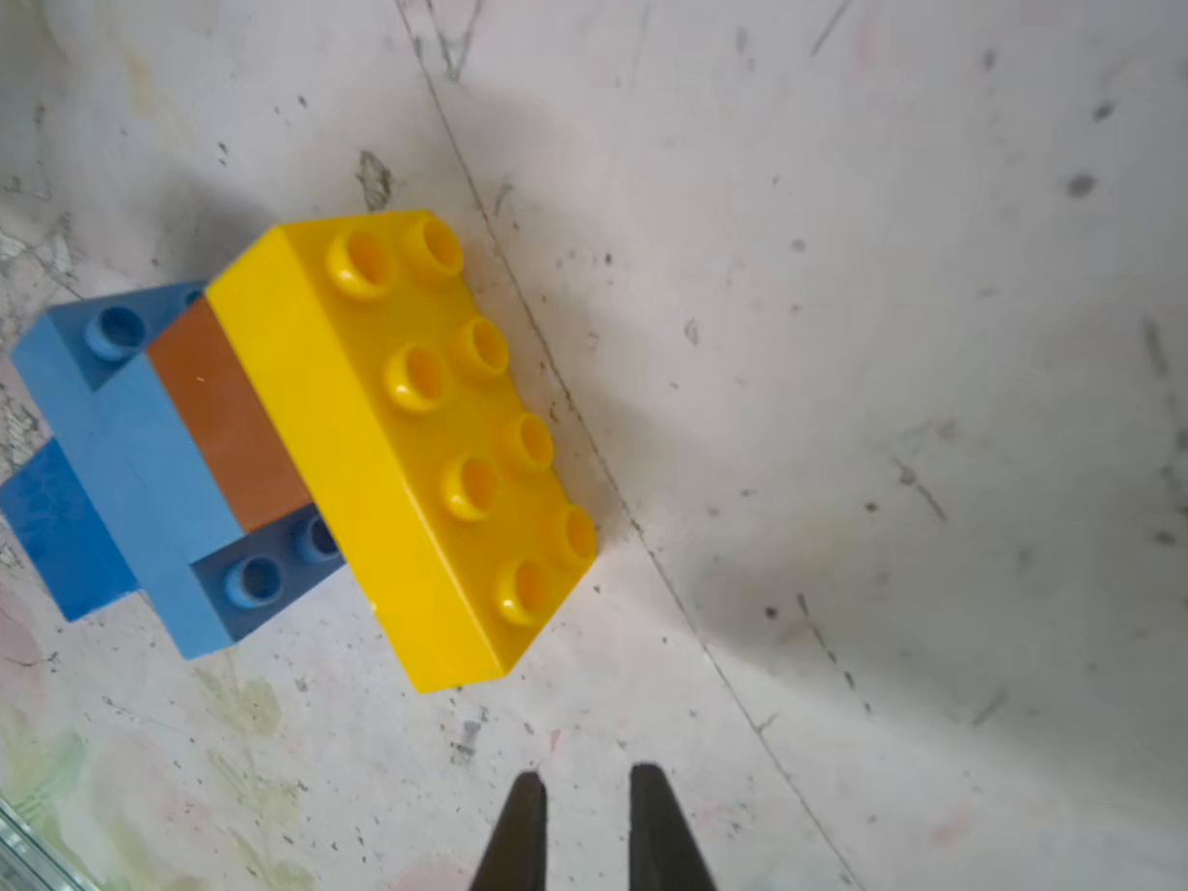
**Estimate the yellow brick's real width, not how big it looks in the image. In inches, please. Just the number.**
1.3

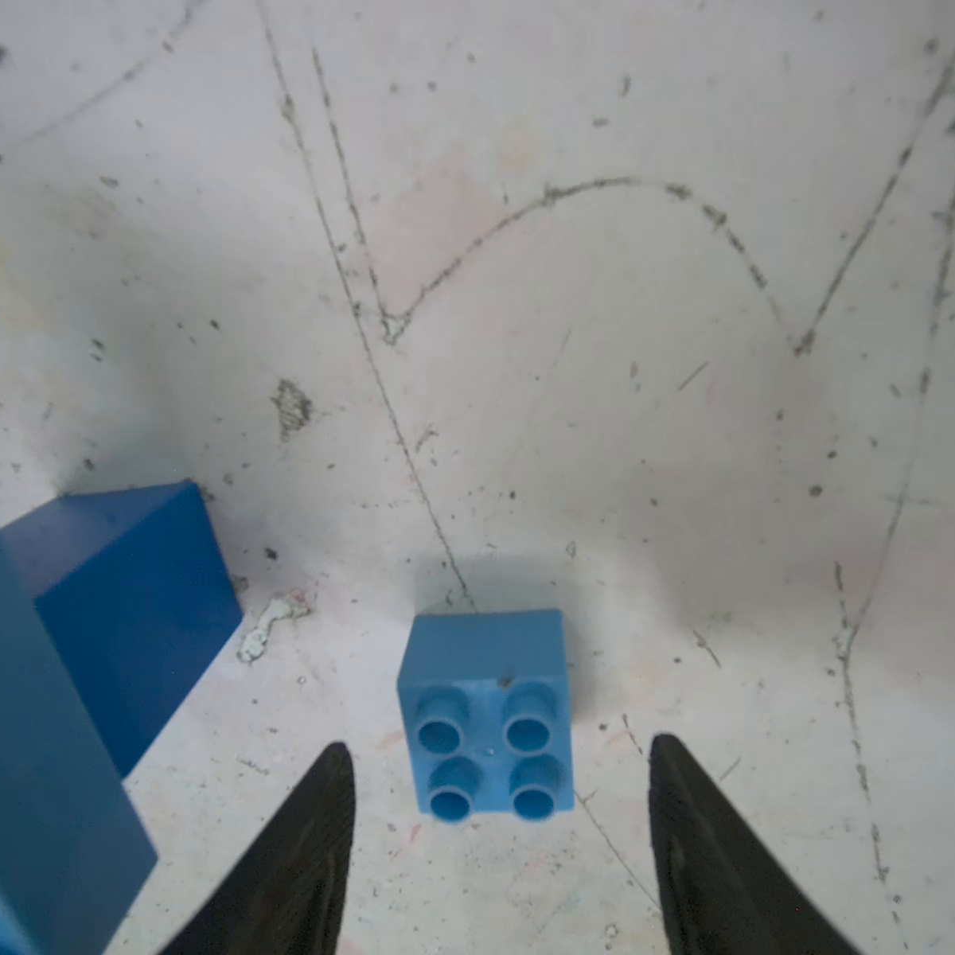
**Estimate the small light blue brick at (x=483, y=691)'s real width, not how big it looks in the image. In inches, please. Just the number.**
1.2

